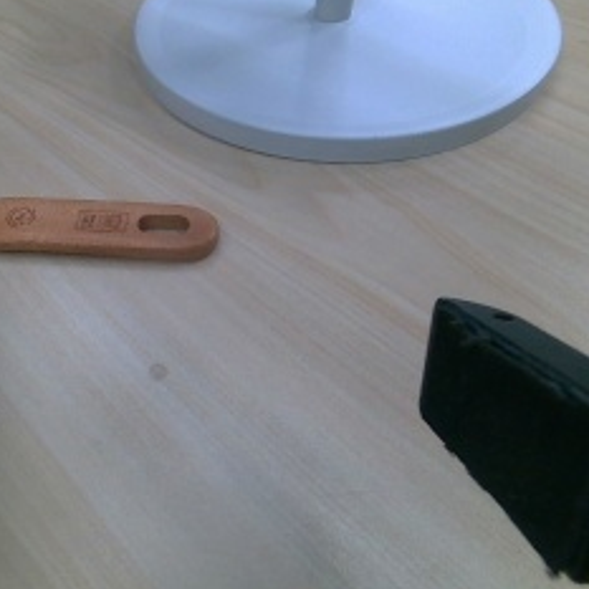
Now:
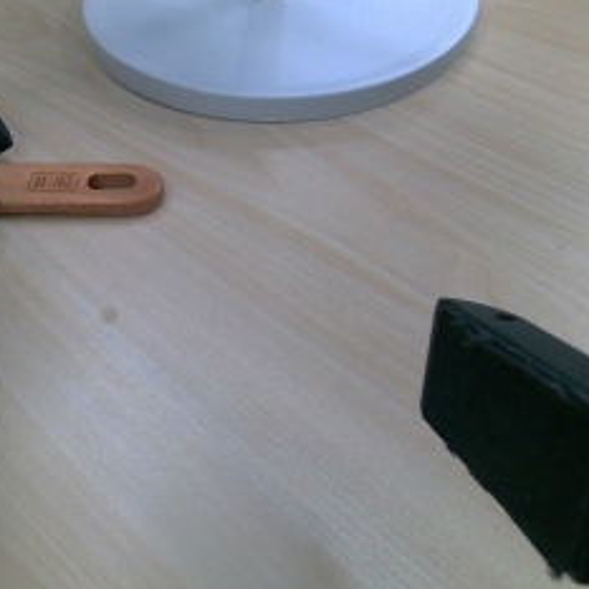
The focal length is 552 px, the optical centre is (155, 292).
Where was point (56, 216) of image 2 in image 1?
[104, 257]
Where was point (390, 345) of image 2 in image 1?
hidden
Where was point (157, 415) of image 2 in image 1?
[209, 491]
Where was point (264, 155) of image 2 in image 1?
[325, 199]
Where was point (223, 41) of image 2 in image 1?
[283, 73]
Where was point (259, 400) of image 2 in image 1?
[320, 480]
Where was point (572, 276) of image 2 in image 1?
out of view
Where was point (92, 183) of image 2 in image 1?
[142, 224]
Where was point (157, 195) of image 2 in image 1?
[212, 241]
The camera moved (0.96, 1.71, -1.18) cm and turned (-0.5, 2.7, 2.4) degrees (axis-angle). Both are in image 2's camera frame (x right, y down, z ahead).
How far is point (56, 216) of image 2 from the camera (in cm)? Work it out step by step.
In image 1: (104, 257)
Lens distortion: small
Corrected for the turn = (104, 257) rotated by (0.5, -2.7, -2.4) degrees = (76, 255)
Parallax in y = 255 - 216 = 39 px
Pixels from centre = 255 - 292 = -37 px
Depth = (focal length · move down - pixels from centre · move ahead) / parallax = (552 · 1.71 - (-37) · (-1.18)) / 39 = (943.92 - 43.66) / 39 = 900.26 / 39 = 23.1 cm
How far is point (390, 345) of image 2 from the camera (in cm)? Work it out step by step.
In image 1: hidden, so can't triangulate
Depth ≈ 17.9 cm
